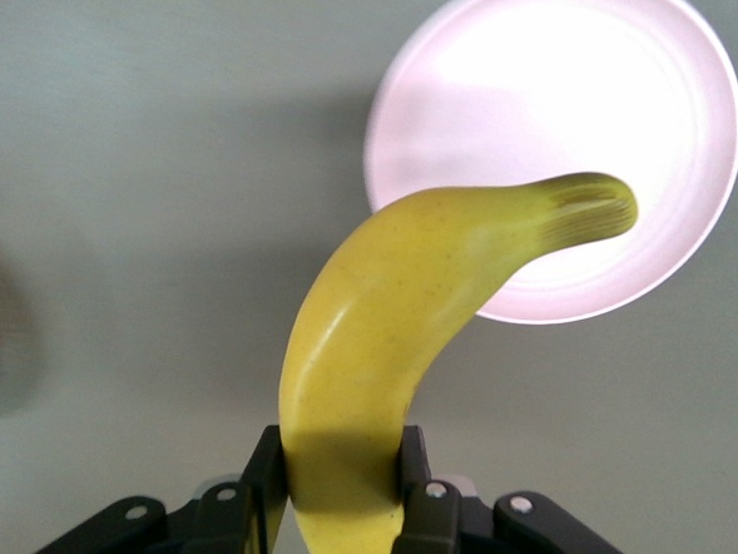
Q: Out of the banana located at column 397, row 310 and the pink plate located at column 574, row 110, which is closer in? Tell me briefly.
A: The banana is closer to the camera.
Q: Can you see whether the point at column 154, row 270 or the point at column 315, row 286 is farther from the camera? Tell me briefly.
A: That's the point at column 154, row 270.
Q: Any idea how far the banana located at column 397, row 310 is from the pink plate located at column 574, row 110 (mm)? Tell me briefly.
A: ~212mm
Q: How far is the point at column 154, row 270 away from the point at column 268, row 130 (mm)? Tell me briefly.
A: That's roughly 155mm.
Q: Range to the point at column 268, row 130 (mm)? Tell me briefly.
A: I'd estimate 323mm.
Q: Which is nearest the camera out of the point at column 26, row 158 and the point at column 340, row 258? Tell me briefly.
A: It's the point at column 340, row 258.
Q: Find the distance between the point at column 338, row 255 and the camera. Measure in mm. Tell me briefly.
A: Close to 127mm.
